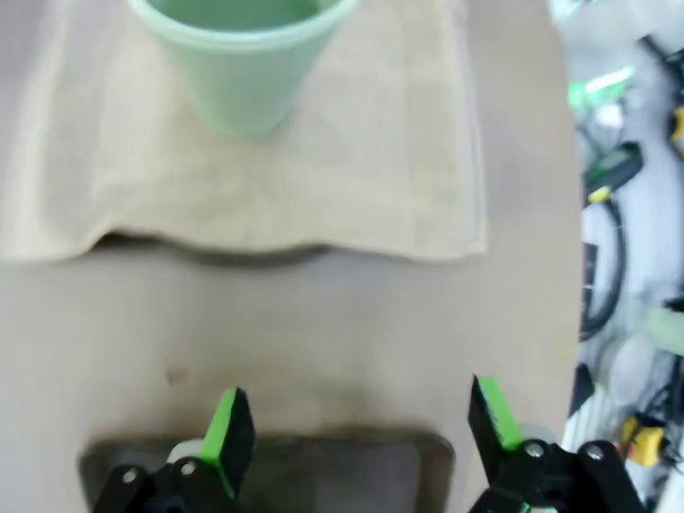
1. Give me the range from the camera to the surface at (268, 193).
[a] 7.3 centimeters [b] 50.1 centimeters [c] 13.8 centimeters [d] 26.3 centimeters
[d] 26.3 centimeters
2. How far from the camera would you say the surface at (166, 451) is?
[a] 24.9 centimeters [b] 11.6 centimeters [c] 17.0 centimeters [d] 36.5 centimeters
[a] 24.9 centimeters
3. camera to the surface at (141, 90) distance pls
[a] 11.0 centimeters [b] 5.0 centimeters [c] 52.9 centimeters [d] 24.1 centimeters
[d] 24.1 centimeters
4. What distance is there between the surface at (133, 263) and the surface at (10, 340)?
[a] 12.5 centimeters [b] 20.6 centimeters
[a] 12.5 centimeters
